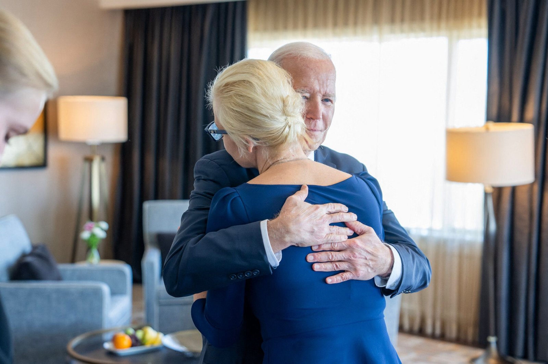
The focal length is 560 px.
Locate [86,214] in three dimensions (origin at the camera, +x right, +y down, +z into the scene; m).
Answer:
(-2.00, 0.34, 6.01)

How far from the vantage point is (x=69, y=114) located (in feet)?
17.0

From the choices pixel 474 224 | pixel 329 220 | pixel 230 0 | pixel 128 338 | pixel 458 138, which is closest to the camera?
pixel 329 220

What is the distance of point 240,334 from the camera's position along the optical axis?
1.35 m

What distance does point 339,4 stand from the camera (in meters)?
5.08

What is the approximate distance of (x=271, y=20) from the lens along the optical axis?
214 inches

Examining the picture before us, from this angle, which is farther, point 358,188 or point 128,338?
point 128,338

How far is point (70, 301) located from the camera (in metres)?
3.54

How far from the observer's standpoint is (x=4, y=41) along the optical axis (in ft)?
2.41

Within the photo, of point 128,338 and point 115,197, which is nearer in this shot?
point 128,338

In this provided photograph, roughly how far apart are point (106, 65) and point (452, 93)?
364 centimetres

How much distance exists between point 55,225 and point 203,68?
84.5 inches

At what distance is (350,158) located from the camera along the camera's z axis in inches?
65.3

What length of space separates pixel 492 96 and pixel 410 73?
0.75m

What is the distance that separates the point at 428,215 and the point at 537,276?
97 centimetres

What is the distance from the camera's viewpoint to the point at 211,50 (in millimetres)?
5688

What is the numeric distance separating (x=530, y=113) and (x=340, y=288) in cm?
354

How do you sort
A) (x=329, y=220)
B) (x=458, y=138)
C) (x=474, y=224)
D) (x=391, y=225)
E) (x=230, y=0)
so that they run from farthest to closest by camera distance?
(x=230, y=0), (x=474, y=224), (x=458, y=138), (x=391, y=225), (x=329, y=220)

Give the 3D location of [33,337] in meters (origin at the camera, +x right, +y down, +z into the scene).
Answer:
(-1.51, 0.98, 3.52)

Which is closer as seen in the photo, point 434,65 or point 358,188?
point 358,188

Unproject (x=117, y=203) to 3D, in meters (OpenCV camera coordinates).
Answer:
(-1.70, 0.23, 6.12)

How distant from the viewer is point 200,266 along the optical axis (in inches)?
47.3

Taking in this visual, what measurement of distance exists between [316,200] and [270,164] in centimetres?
15
